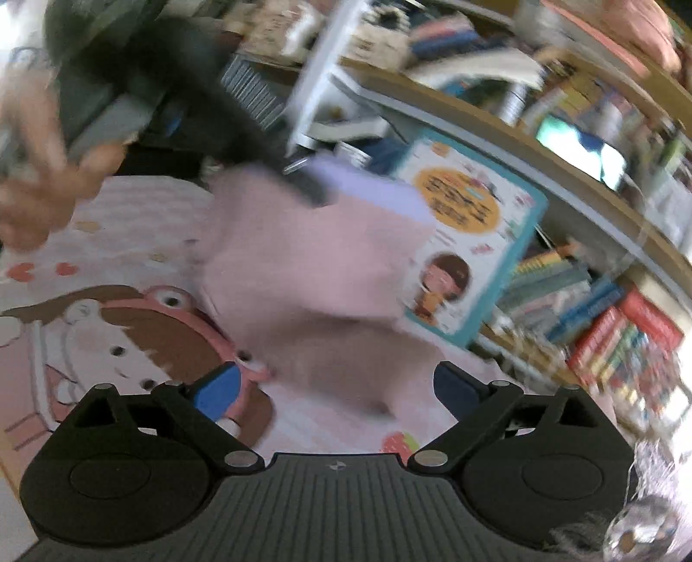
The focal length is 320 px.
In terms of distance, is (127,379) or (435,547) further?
(127,379)

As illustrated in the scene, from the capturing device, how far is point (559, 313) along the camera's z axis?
46.7cm

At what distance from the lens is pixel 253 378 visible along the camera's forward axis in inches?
9.11

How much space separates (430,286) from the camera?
17.92 inches

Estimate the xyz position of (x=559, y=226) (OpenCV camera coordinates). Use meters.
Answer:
(0.455, -0.125, 0.529)

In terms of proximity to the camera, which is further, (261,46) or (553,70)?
(261,46)

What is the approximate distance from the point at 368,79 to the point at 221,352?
20.03 inches

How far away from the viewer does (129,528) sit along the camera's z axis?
0.105 feet

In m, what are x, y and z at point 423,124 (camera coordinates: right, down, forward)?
(0.184, -0.340, 0.592)

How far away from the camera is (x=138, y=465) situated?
0.05 meters

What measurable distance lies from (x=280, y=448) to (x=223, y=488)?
15.6 centimetres

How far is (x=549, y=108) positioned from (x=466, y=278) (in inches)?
13.59

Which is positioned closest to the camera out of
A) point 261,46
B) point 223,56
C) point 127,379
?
point 223,56

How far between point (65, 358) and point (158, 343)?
7.6 centimetres

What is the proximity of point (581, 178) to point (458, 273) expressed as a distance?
0.25 metres

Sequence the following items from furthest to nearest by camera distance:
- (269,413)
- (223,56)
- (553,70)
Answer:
1. (553,70)
2. (269,413)
3. (223,56)

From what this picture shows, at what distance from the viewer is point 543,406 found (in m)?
0.07

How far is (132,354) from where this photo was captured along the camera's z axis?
193 mm

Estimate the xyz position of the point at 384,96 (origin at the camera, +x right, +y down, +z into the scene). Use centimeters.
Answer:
(9.9, -37.7, 55.2)

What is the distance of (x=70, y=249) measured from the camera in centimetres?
24.8

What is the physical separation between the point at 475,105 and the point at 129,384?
605 millimetres

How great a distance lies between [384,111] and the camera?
2.270ft

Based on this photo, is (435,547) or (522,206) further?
(522,206)
